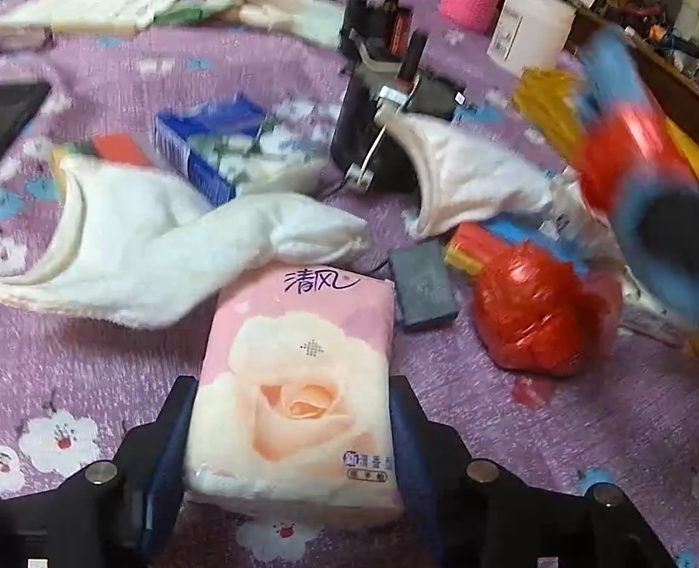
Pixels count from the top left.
Prompt: What's the camera depth reading for point [323, 380]?
Response: 4.5 inches

Prompt: is the pink tissue pack at [294, 399] closer than 3 inches to the camera
Return a boolean.
Response: false

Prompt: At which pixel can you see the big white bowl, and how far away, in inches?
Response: big white bowl not found

